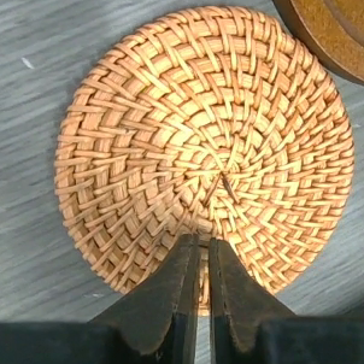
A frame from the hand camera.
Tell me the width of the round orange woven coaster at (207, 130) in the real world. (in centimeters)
About 9.6 cm
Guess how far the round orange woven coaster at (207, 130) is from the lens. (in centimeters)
About 14.2 cm
